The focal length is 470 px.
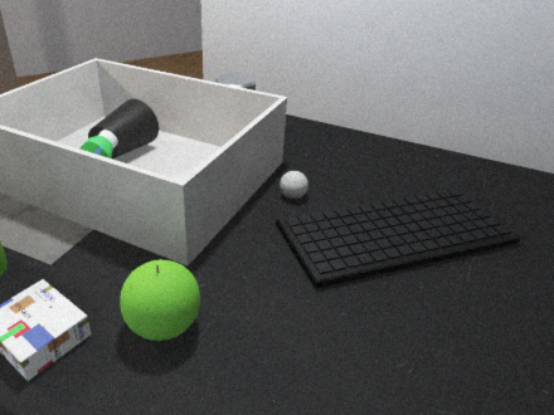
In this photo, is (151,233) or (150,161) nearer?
(151,233)

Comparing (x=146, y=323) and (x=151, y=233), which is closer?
(x=146, y=323)

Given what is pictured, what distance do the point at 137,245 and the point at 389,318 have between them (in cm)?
32.3

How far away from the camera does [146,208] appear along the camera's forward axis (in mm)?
557

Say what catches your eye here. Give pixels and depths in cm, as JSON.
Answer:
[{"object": "cup", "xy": [129, 126], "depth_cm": 74.3}, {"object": "keyboard", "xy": [390, 235], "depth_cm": 63.3}, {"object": "ball", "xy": [293, 185], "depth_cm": 69.1}]

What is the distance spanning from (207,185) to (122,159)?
0.938 ft

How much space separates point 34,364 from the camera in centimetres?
43.4

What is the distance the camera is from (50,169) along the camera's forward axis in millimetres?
598

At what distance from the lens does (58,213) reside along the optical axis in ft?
2.11

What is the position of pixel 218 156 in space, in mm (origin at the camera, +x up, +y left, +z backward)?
(64, 74, -573)

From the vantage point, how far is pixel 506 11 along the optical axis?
2.775 ft

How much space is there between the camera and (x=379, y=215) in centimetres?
67.3

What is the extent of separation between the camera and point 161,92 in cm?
82.7

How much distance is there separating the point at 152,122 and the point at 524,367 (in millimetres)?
622

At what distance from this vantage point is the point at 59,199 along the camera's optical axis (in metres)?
0.62

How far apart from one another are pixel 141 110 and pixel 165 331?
0.45m

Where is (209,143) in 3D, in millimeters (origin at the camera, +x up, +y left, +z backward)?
(117, 125, -844)
